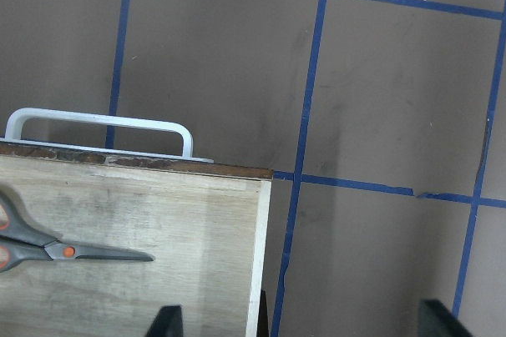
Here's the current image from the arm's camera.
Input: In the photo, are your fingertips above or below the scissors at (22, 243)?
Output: below
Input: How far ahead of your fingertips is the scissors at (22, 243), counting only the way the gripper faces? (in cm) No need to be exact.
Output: 21 cm
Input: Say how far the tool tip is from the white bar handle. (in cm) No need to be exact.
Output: 32 cm
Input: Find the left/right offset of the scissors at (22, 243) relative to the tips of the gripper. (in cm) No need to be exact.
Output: 25 cm to the left
